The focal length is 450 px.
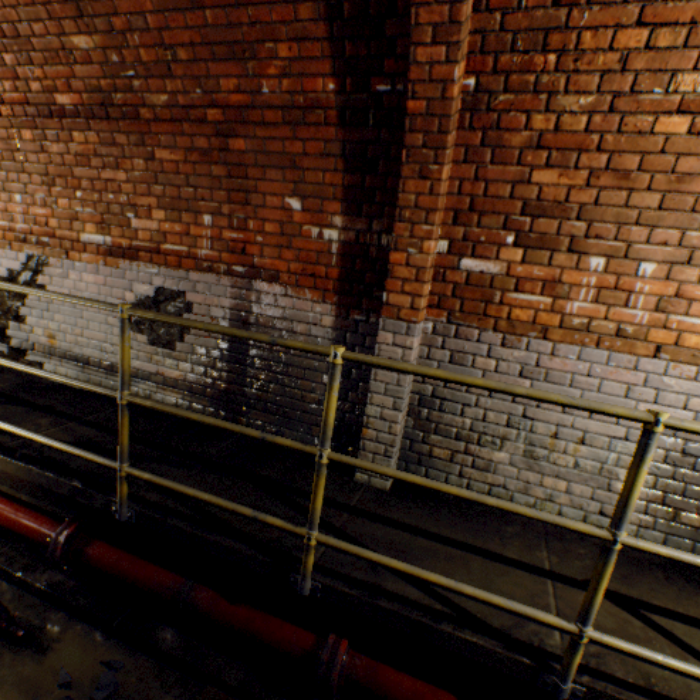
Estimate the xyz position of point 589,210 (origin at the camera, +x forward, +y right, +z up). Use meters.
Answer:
(2.90, 1.40, 0.81)

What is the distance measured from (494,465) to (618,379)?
3.17 feet

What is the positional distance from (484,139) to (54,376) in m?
3.00

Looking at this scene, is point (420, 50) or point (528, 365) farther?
point (528, 365)

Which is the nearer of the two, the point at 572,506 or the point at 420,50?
the point at 420,50

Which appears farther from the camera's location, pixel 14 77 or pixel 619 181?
pixel 14 77

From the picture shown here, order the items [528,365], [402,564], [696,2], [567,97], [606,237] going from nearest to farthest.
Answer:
[402,564]
[696,2]
[567,97]
[606,237]
[528,365]

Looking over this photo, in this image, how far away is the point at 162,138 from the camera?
3.62 meters

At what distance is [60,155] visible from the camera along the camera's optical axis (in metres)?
4.01

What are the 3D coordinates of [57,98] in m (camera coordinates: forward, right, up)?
(3.76, -2.45, 2.08)

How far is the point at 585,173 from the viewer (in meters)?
2.84

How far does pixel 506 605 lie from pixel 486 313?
1844 millimetres

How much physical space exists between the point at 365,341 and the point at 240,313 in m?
1.11

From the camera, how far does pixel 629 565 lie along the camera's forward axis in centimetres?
296

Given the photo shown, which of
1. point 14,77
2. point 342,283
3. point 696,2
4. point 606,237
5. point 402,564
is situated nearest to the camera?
point 402,564

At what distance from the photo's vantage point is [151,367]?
4.18 metres

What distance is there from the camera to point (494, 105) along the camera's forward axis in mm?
2830

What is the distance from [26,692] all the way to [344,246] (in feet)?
11.3

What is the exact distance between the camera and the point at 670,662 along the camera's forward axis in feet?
6.04

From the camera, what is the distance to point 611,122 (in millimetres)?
2706

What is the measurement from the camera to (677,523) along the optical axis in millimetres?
3056

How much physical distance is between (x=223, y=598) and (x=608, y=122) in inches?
138

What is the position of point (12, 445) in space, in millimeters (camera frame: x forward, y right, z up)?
(3143, -2526, -714)
